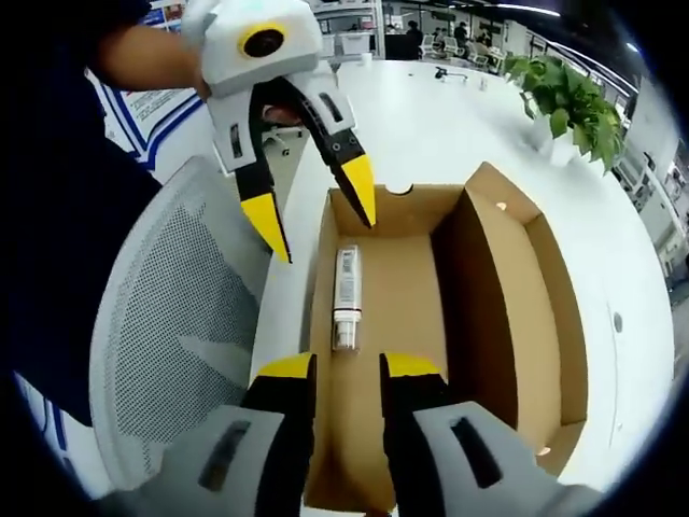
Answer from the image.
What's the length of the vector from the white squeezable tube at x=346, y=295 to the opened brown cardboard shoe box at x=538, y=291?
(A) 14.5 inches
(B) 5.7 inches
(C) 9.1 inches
C

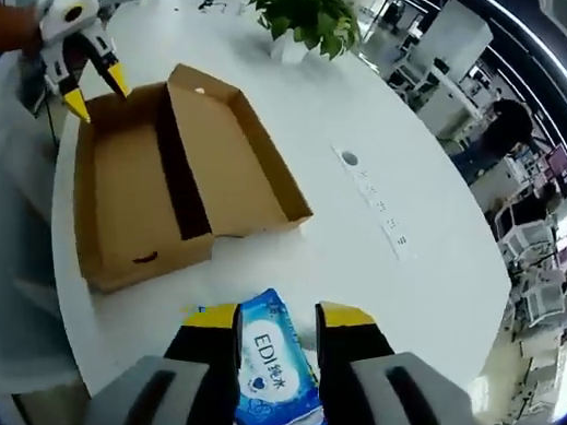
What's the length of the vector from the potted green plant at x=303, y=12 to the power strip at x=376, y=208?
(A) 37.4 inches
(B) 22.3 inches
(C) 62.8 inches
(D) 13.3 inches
B

